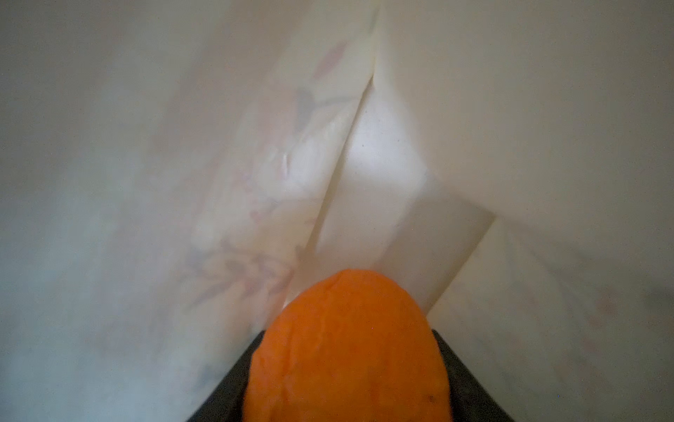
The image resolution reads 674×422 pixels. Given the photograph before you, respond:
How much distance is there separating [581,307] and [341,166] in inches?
5.30

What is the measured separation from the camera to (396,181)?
0.113 metres

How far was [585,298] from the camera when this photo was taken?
11.7 cm

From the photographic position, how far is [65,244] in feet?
0.435

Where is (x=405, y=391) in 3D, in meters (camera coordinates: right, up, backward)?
(0.016, -0.046, -0.064)

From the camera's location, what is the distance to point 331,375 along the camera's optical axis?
6.4 centimetres

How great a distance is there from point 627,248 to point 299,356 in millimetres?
161

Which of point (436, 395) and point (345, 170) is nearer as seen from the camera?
point (436, 395)

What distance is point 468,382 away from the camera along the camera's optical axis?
0.067m

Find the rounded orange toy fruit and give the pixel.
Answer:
[347, 347]

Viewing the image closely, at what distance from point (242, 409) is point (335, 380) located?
0.027 meters

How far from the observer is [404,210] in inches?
4.49

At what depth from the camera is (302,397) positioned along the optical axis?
62 millimetres

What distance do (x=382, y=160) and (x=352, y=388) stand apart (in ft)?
0.276

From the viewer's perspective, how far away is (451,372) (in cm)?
7.2

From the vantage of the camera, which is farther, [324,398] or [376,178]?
[376,178]

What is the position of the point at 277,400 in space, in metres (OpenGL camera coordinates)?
(-0.018, -0.047, -0.062)

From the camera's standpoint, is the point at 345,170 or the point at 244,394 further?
the point at 345,170
